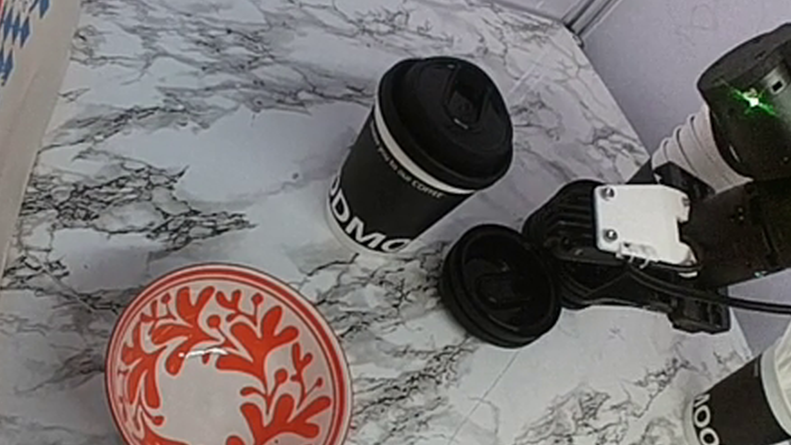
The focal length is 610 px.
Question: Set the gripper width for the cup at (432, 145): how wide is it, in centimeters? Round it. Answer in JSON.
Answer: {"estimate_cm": 7}

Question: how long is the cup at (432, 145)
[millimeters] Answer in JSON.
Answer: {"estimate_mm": 134}

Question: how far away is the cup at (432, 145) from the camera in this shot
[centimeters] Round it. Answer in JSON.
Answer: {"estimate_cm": 32}

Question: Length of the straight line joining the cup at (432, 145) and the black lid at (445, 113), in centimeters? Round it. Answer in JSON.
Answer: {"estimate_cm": 2}

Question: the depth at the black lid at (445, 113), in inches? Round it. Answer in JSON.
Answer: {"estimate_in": 13}

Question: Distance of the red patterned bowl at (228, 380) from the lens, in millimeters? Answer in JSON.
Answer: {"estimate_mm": 306}

